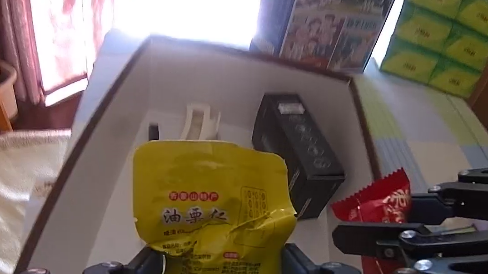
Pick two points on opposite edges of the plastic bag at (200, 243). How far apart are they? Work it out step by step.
Physical size ≈ 5.3 cm
Edge pixels: (149, 244), (284, 242)
Apparent size = √((284 - 149)² + (244 - 242)²) = 135 px
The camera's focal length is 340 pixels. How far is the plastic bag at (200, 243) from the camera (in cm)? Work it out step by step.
Depth = focal length · physical size / apparent size = 340 · 5.3 / 135 = 13.3 cm
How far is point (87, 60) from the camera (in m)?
1.545
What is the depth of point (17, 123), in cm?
143.2
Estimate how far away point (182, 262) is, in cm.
12.8
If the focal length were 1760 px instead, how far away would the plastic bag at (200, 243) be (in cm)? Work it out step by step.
Depth = focal length · physical size / apparent size = 1760 · 5.3 / 135 = 69.1 cm
